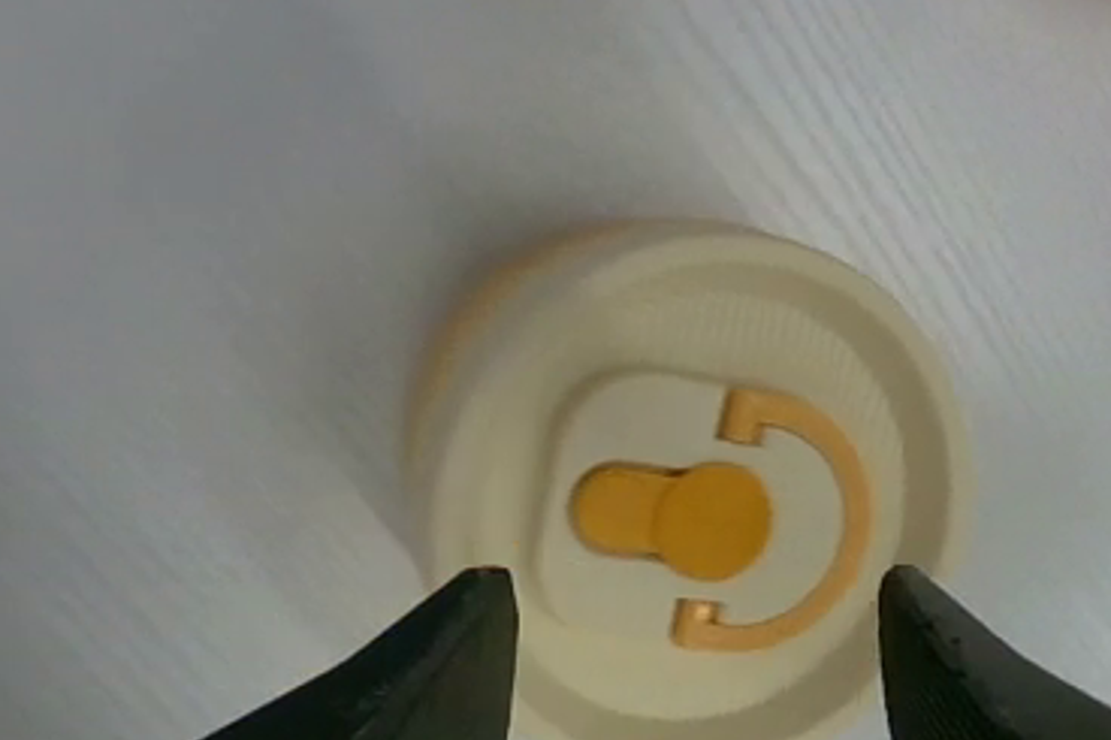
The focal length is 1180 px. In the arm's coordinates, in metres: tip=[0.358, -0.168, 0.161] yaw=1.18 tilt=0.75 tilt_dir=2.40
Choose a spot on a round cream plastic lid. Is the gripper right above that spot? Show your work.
Round cream plastic lid: pixel (695, 427)
Going straight down, the gripper lands at: (563, 477)
Gap right in the image ≈ 0.027 m
Gap up in the image ≈ 0.008 m
Image right, in the arm's axes = (cos(yaw), sin(yaw)) = (cos(1.18), sin(1.18)) = (0.381, 0.925)
Image up, in the arm's axes = (-sin(yaw), cos(yaw)) = (-0.925, 0.381)
Move = gap right · image right + gap up · image up = 0.027 · (0.381, 0.925) + 0.008 · (-0.925, 0.381) = (0.003, 0.028) m
New position = tip + move = (0.358, -0.168) + (0.003, 0.028) = (0.361, -0.140) m
Distance to move = √(0.003² + 0.028²) = 0.028 m
Lined up (within 0.02 m)? 0.028 ≥ 0.02, so no
